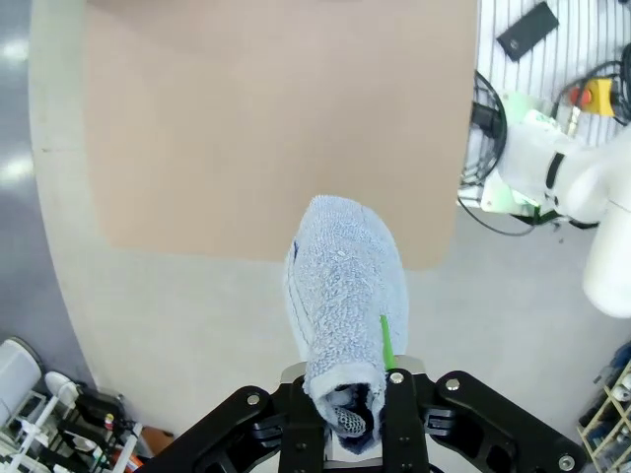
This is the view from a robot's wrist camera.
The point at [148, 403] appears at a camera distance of 204.7 centimetres.
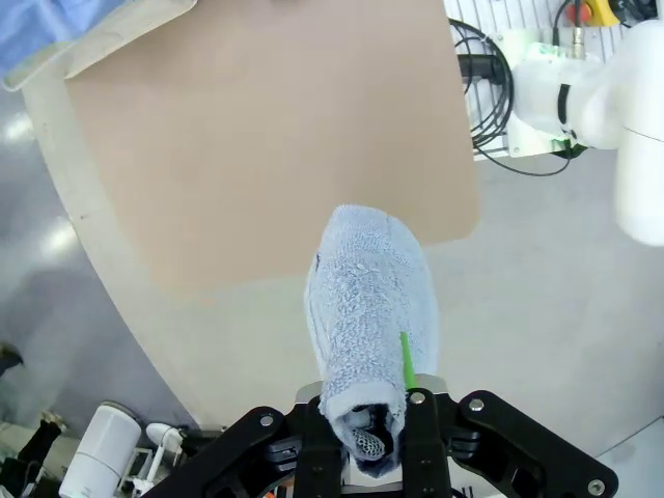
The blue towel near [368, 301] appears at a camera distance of 14.1 centimetres.
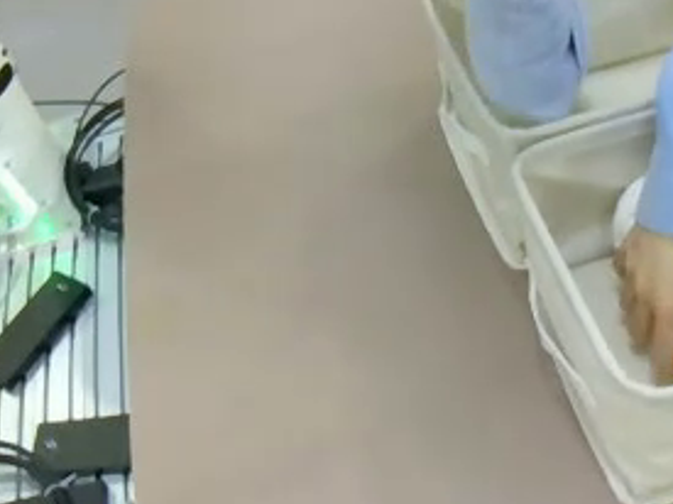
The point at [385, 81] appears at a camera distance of 89.0 centimetres.
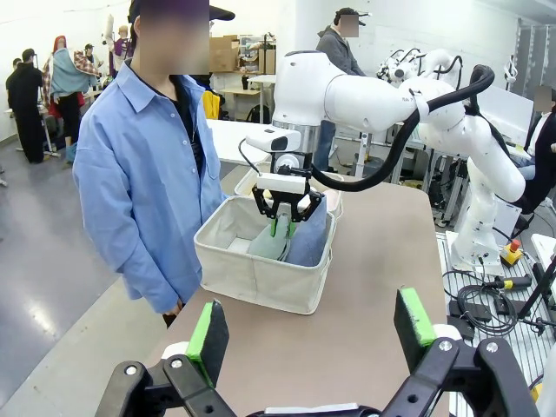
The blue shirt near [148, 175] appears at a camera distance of 71.6 centimetres.
